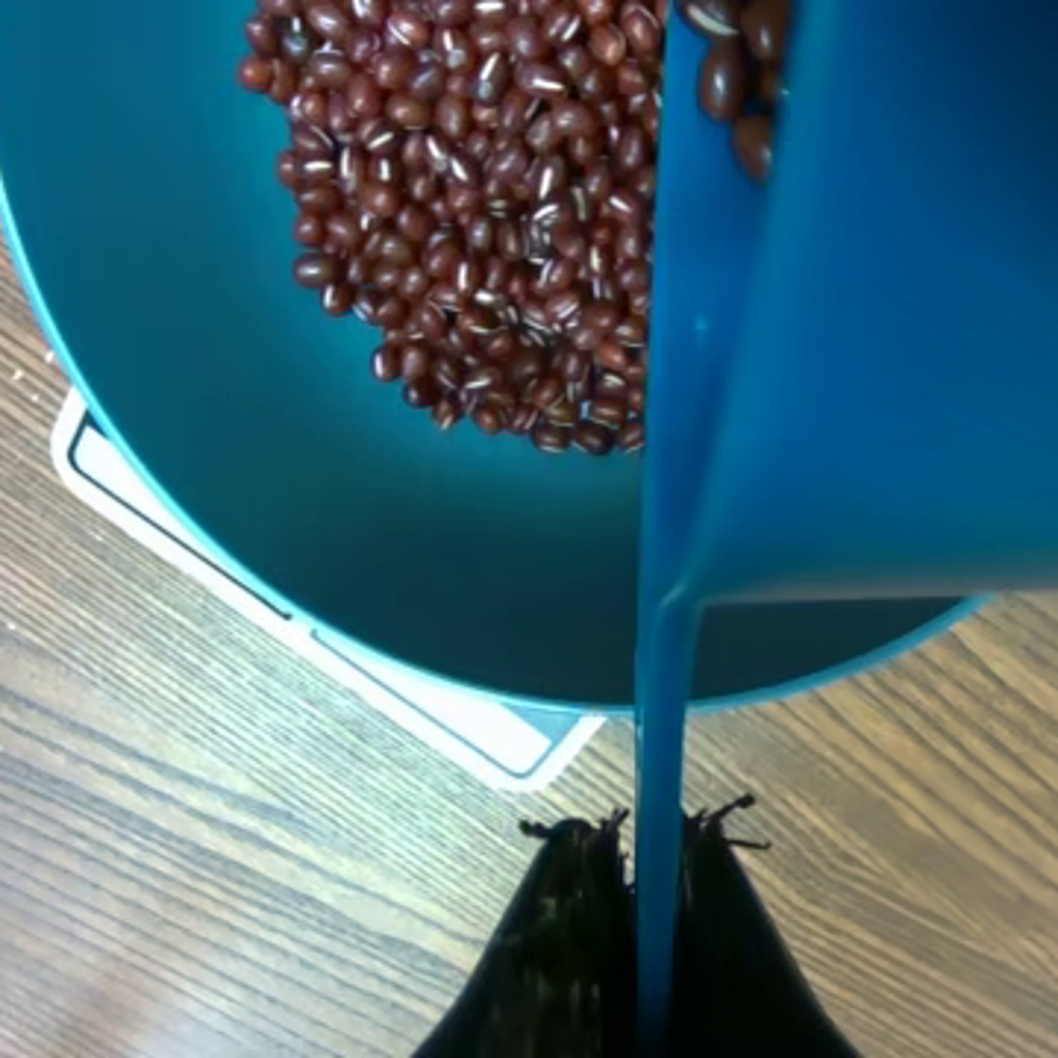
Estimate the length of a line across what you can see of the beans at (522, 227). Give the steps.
Actual size ≈ 6.7 cm
Endpoints: (295, 227), (650, 227)
Size in the image = 650 - 295 = 355 px
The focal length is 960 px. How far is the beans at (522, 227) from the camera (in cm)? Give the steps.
Depth = focal length · actual size / size in the image = 960 · 6.7 / 355 = 18.1 cm
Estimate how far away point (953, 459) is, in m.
0.145
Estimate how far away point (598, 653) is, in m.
0.154
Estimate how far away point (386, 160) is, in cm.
16.9
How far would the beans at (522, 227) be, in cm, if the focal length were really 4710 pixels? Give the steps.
Depth = focal length · actual size / size in the image = 4710 · 6.7 / 355 = 88.9 cm
